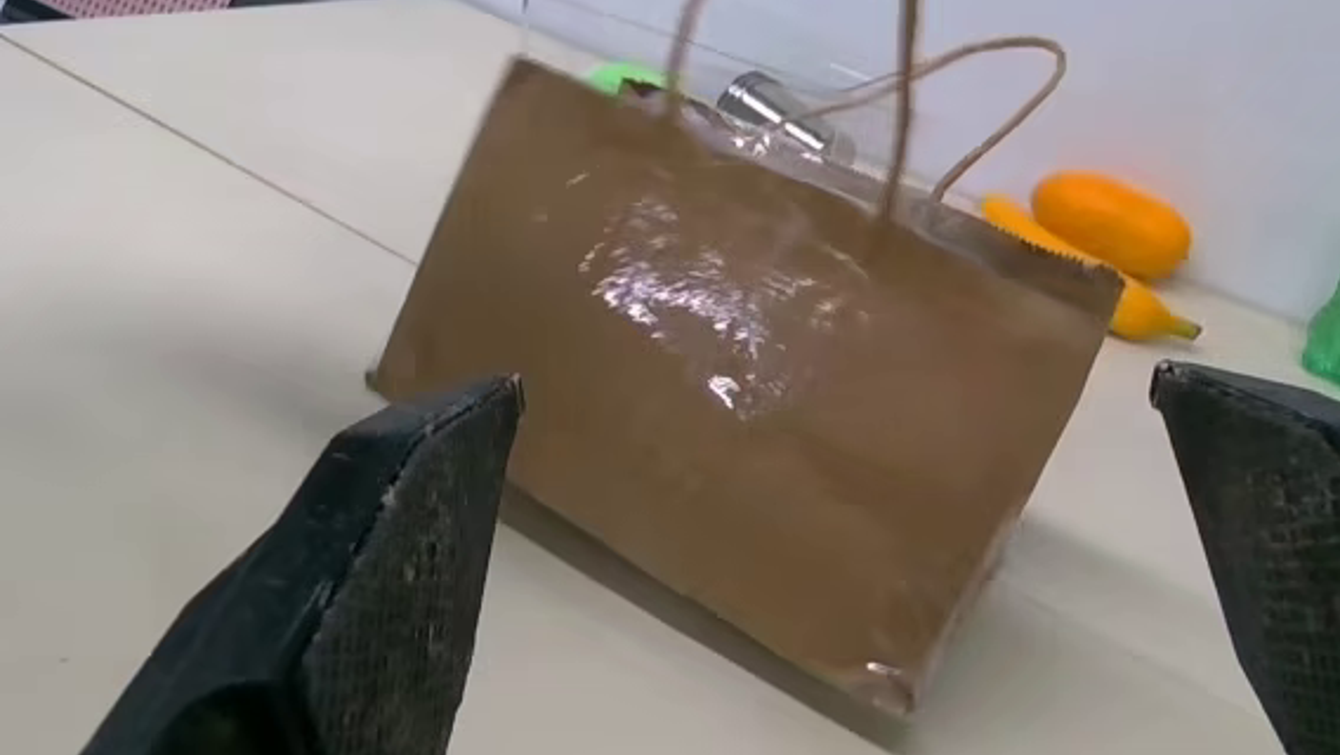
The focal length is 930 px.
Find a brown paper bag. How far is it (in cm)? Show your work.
Location: (805, 397)
Opposite edges: (531, 62), (1086, 371)
Span in pixels = sqrt((1086 - 531)^2 + (371 - 62)^2) = 635 px
Real span: about 19.8 cm
Depth = focal length * real span / span in pixels = 930 * 19.8 / 635 = 29.0 cm
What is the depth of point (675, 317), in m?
0.282
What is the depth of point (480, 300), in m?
0.303
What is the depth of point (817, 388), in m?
0.267
